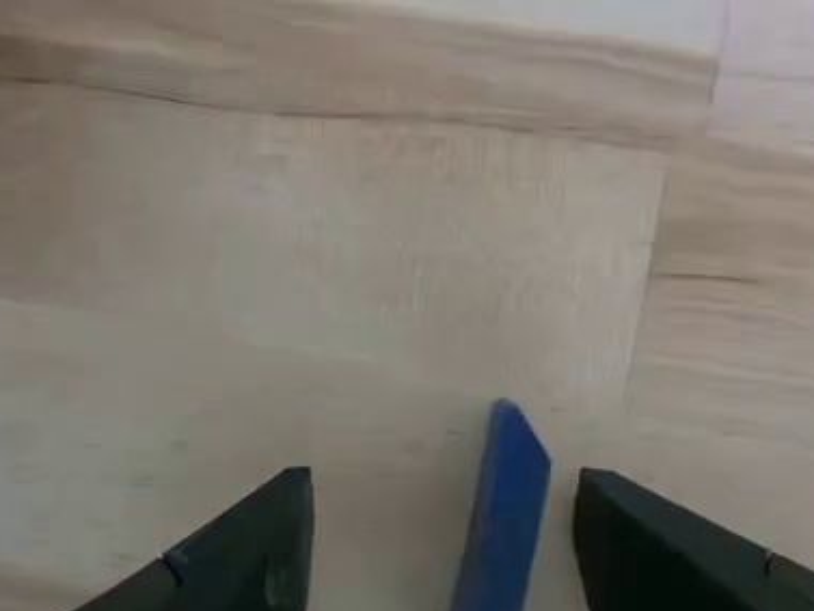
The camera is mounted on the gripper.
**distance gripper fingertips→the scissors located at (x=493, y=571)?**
~1.3 centimetres

